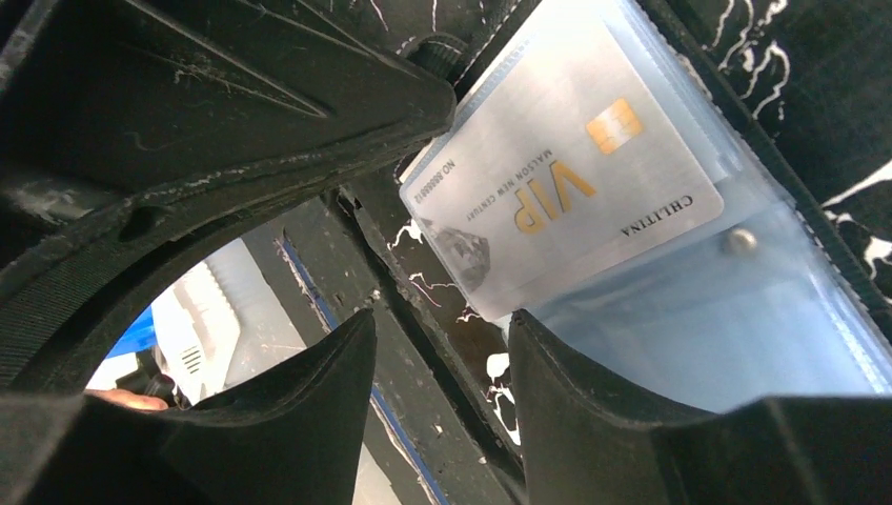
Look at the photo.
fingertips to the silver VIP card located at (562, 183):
5.9 centimeters
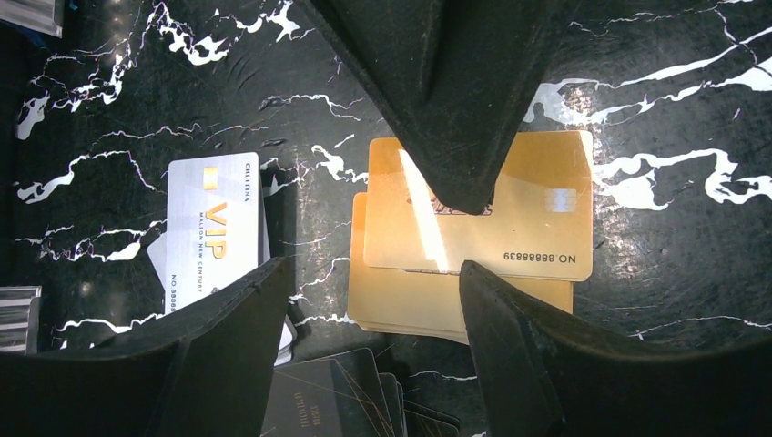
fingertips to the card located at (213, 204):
9.1 centimeters
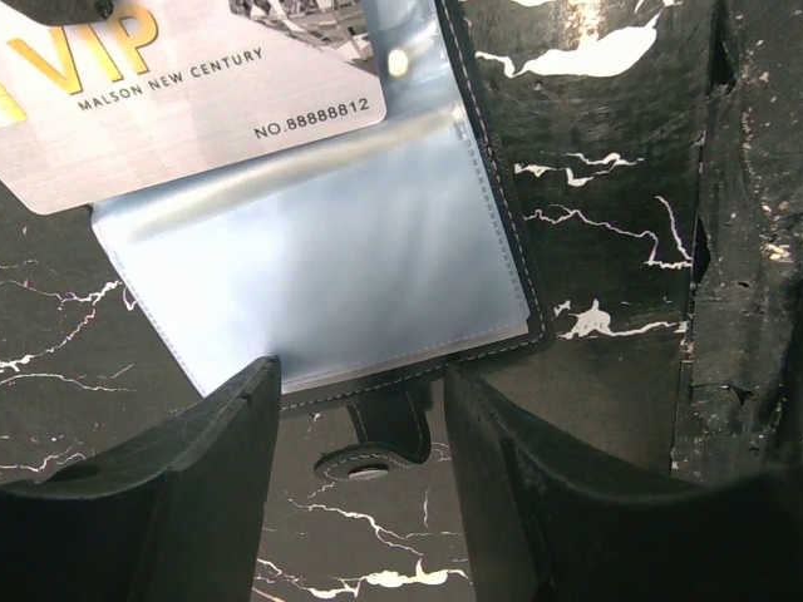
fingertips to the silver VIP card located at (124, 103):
8.5 centimeters
